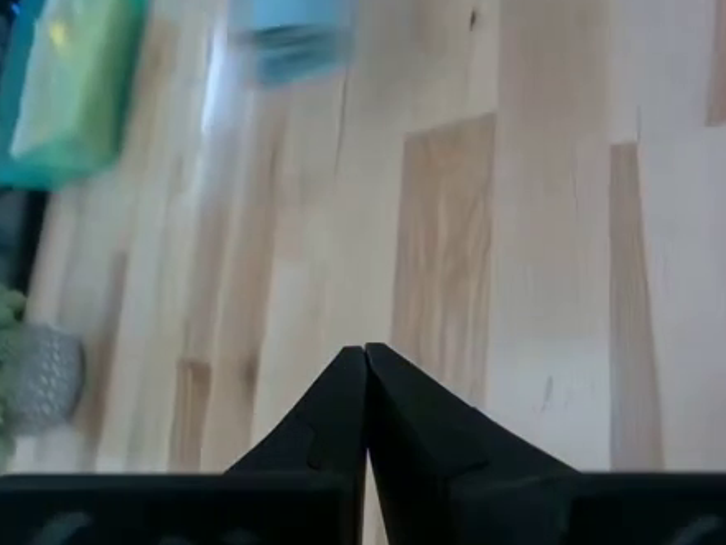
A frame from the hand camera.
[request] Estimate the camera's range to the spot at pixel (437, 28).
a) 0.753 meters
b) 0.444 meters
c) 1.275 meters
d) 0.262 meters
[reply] d) 0.262 meters
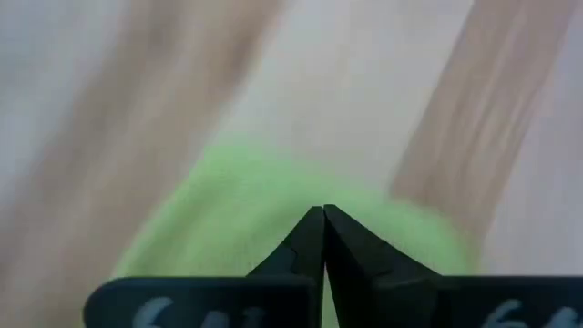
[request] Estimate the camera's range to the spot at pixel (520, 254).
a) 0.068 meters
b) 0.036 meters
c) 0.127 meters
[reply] c) 0.127 meters
